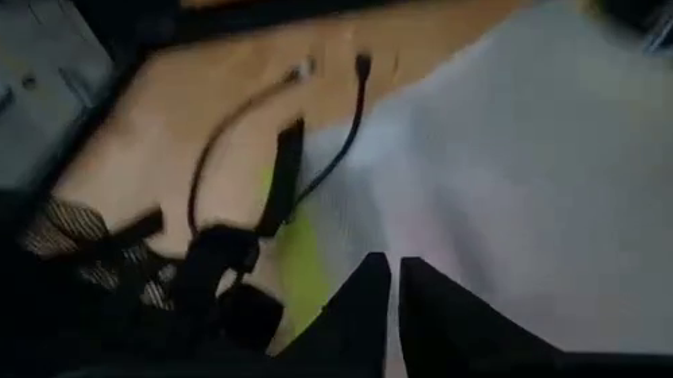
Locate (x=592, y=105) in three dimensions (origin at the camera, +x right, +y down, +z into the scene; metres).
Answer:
(0.173, -0.056, 0.291)

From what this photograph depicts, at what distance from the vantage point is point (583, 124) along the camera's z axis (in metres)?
0.28

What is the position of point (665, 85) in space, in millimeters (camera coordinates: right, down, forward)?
(218, -68, 285)

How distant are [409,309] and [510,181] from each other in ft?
0.70

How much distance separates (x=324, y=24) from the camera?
1.562ft

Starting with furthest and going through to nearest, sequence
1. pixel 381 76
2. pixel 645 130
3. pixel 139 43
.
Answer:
pixel 139 43
pixel 381 76
pixel 645 130

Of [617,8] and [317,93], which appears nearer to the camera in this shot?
[617,8]

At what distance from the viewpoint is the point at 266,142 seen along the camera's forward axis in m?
0.37

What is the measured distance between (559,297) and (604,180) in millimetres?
85

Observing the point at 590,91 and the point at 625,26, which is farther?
the point at 590,91

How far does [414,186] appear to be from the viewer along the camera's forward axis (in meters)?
0.29

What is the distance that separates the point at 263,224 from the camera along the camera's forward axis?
0.982 ft

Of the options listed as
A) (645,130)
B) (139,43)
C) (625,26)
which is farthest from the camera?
(139,43)

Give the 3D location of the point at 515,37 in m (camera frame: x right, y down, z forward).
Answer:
(0.147, -0.124, 0.356)

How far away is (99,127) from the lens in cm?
45.3

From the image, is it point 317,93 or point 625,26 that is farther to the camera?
point 317,93

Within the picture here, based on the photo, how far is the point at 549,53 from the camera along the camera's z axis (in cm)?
33.3

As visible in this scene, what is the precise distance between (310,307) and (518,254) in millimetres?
119

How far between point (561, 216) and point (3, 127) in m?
3.23

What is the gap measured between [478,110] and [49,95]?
3139 mm

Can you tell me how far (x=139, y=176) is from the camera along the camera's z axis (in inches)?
15.02

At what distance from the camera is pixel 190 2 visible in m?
0.59

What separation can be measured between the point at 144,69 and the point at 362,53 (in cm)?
27.6
